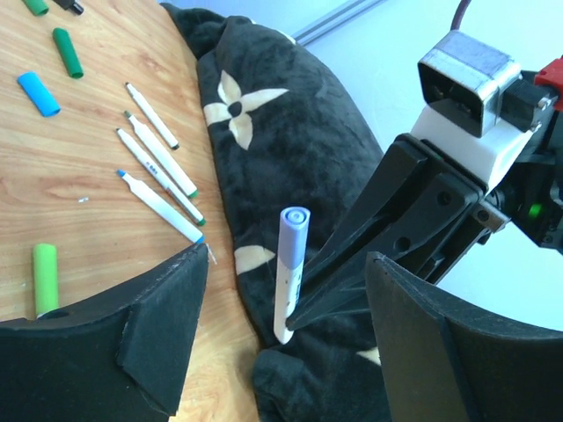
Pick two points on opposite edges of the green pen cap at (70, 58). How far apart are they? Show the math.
Physical size ≈ 4.4 cm
Endpoints: (58, 28), (77, 77)
Size in pixels = √((77 - 58)² + (77 - 28)²) = 53 px
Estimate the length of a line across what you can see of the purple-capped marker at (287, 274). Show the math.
Physical size ≈ 1.2 cm
Endpoints: (276, 274), (301, 275)
Size in pixels = √((301 - 276)² + (275 - 274)²) = 25 px
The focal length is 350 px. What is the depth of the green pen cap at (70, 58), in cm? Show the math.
Distance from the camera = focal length · physical size / size in pixels = 350 · 4.4 / 53 = 29.1 cm
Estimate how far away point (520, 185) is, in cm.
25.4
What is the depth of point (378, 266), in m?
0.123
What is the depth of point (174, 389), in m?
0.107
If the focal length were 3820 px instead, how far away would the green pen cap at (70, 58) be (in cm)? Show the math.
Distance from the camera = focal length · physical size / size in pixels = 3820 · 4.4 / 53 = 317.1 cm
